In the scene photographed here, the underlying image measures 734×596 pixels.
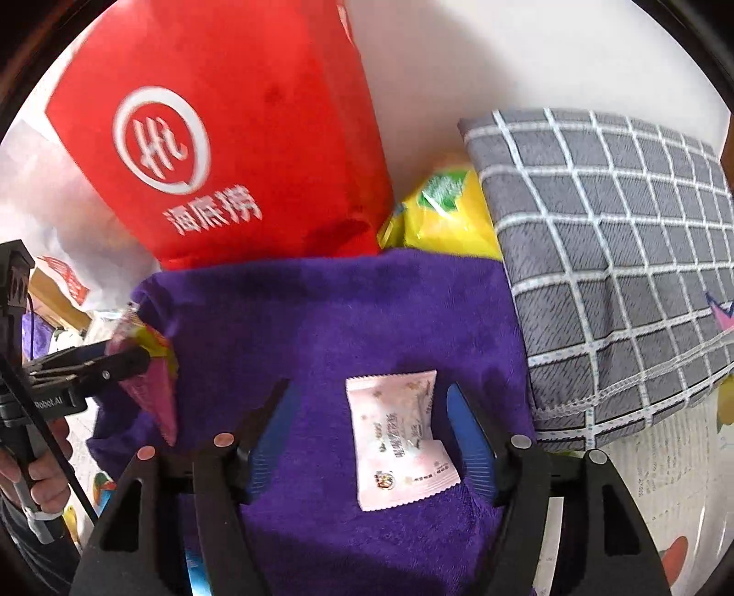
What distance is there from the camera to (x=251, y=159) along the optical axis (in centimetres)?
13.0

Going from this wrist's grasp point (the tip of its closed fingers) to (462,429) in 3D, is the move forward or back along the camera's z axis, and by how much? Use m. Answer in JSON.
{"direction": "back", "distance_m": 0.036}

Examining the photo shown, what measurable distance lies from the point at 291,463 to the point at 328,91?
0.203 metres

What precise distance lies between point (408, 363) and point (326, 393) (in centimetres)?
5.4

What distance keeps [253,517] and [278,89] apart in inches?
9.43

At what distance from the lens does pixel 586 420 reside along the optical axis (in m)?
0.103

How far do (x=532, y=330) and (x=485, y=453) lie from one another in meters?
0.082

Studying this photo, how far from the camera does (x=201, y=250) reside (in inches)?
8.03

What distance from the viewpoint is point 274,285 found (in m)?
0.206

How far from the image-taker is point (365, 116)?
6.39 inches

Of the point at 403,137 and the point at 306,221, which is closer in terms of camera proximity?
the point at 306,221

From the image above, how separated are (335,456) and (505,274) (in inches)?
5.66

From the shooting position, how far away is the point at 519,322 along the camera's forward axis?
0.446 feet

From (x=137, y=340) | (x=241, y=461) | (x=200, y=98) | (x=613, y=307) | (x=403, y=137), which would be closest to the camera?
(x=241, y=461)

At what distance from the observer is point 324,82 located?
97mm

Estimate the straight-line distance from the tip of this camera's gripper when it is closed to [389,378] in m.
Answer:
0.031

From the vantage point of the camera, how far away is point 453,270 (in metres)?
0.164

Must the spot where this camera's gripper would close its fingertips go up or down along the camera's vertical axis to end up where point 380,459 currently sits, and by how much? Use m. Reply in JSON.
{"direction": "down", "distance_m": 0.039}

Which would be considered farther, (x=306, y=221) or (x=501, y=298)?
(x=306, y=221)

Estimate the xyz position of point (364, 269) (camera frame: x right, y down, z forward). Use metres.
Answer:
(-0.005, -0.027, 0.182)

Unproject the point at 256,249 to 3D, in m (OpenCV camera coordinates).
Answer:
(-0.087, -0.046, 0.195)

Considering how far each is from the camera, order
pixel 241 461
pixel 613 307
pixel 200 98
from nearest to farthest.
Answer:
pixel 241 461
pixel 200 98
pixel 613 307

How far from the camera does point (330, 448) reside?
15.0 cm

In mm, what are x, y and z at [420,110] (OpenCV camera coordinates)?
(39, -165, 188)

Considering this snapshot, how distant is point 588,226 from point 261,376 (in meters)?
0.244

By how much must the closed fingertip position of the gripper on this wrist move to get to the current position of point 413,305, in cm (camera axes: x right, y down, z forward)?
(2.4, -4.1, 4.6)

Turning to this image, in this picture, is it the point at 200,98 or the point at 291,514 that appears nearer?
the point at 200,98
